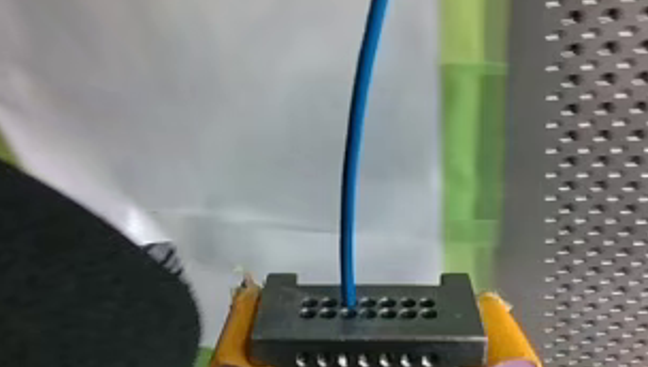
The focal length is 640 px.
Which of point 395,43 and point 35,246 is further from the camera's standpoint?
point 35,246

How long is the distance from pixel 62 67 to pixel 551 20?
352 mm

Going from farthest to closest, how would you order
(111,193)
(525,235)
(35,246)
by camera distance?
(111,193) > (35,246) > (525,235)

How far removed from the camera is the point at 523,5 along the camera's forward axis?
372 mm

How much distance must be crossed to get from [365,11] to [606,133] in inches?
6.83

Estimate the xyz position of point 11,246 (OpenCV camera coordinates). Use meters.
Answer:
(-0.254, 0.052, 0.538)

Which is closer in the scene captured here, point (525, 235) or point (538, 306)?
point (525, 235)

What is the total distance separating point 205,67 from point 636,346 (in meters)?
0.408

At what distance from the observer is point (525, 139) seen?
42.5 centimetres

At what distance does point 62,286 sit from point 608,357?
467 millimetres

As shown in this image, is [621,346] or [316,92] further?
[621,346]

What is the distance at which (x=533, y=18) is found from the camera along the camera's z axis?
37.5 cm

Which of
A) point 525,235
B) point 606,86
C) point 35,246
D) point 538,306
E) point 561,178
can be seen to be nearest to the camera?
point 606,86

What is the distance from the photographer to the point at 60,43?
487 millimetres

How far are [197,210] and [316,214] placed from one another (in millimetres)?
119

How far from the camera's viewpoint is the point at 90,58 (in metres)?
0.490

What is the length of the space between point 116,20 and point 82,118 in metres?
0.109

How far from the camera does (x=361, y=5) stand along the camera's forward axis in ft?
1.318

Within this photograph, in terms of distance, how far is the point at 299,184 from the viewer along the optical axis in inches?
20.28

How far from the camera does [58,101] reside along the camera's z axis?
1.727ft

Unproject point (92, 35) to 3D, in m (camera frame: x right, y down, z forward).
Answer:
(-0.164, -0.105, 0.474)

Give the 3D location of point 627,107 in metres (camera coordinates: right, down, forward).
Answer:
(0.188, -0.047, 0.392)

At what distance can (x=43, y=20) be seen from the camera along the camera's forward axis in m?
0.476
